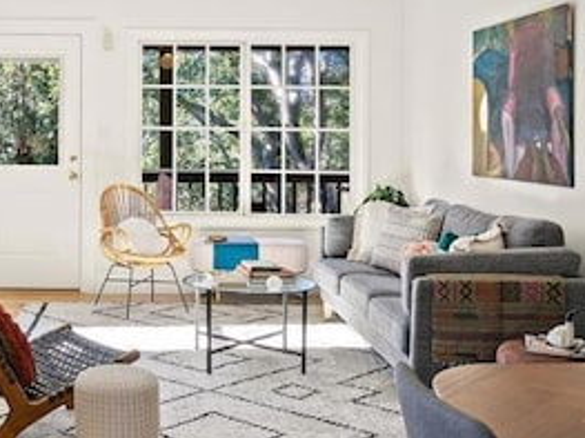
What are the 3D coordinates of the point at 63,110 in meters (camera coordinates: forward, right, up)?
(7.06, -1.79, 0.85)

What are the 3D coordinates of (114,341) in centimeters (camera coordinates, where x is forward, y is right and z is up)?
(556, -108, -74)

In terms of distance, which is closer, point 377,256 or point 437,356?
point 437,356

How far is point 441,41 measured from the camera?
661cm

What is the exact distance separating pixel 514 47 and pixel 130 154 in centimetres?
308

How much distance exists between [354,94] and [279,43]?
726mm

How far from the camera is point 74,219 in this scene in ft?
23.3

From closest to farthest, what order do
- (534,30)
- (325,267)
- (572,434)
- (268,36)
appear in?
(572,434), (534,30), (325,267), (268,36)

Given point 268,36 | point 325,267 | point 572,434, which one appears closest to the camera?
point 572,434

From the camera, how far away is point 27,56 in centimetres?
699

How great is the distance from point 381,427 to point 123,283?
3.52 meters

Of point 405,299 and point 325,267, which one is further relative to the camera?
point 325,267

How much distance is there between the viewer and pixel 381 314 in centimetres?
464

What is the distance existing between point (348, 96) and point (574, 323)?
364 cm

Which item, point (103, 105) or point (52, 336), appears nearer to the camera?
point (52, 336)

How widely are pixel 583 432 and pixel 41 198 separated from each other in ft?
19.2

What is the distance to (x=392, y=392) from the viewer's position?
4664 millimetres

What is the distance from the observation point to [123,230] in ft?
21.7

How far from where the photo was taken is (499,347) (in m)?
3.96

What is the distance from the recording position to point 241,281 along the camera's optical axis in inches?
198

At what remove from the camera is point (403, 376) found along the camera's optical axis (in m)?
1.58

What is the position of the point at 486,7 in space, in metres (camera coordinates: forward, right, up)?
(5.85, 1.16, 1.30)

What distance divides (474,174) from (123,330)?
2.41m
